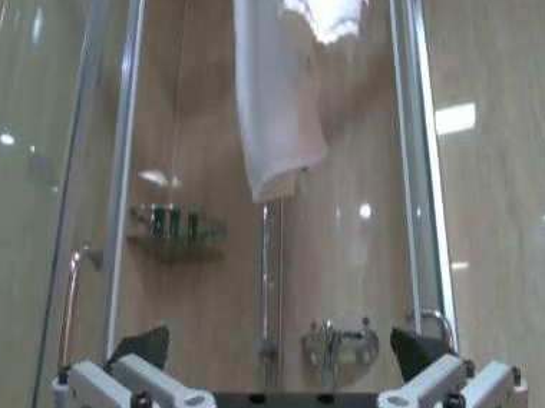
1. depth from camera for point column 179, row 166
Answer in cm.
157
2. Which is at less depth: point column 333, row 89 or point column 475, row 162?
point column 475, row 162
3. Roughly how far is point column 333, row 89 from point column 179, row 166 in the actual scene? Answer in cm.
54
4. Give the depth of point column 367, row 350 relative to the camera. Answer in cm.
121
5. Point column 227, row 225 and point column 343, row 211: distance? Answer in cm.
36
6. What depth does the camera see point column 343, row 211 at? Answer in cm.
133
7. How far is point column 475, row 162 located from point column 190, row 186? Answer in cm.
85
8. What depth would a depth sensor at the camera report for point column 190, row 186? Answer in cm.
154
